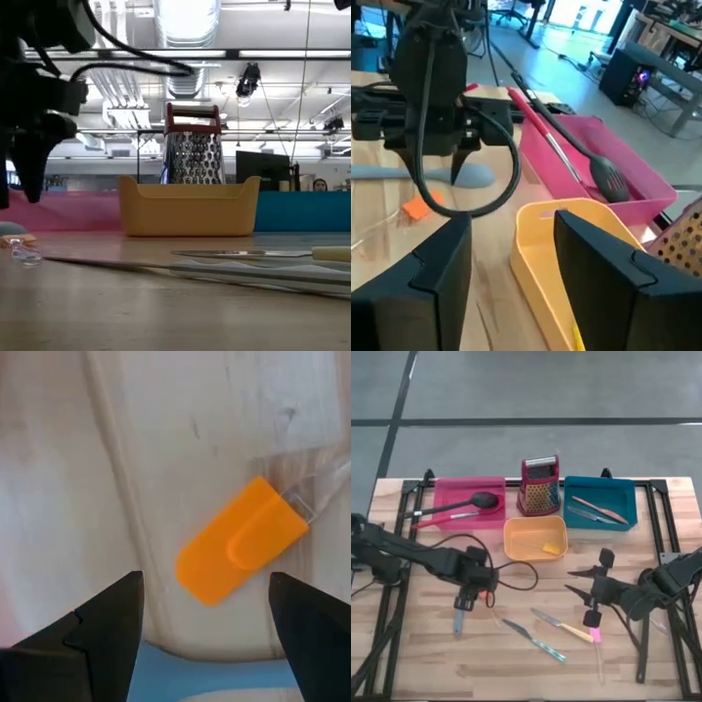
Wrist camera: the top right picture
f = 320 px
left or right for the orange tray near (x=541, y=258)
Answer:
Right
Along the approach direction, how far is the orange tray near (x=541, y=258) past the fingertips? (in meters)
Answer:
0.26 meters
